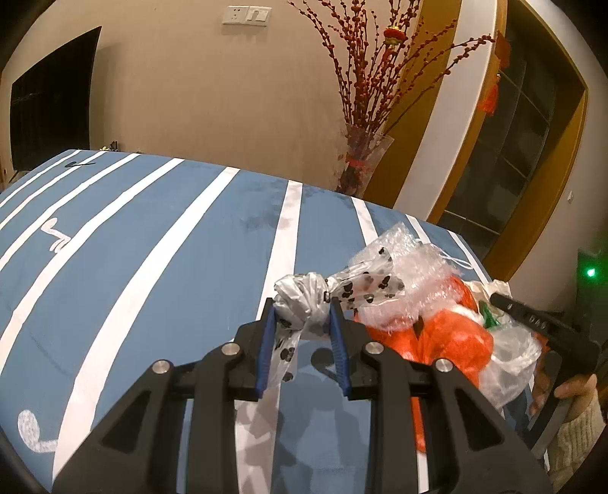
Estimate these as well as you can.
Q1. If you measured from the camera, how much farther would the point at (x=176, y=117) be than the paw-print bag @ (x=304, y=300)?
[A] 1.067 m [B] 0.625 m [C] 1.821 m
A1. B

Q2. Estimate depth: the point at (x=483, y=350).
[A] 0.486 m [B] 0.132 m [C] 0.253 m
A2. B

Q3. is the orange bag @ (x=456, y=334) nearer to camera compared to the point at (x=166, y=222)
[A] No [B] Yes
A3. B

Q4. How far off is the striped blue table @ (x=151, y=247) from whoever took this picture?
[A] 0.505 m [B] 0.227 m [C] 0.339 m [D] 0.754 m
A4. B

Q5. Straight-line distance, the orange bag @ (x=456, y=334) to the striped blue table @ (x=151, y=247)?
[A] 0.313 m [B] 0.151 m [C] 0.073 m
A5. A

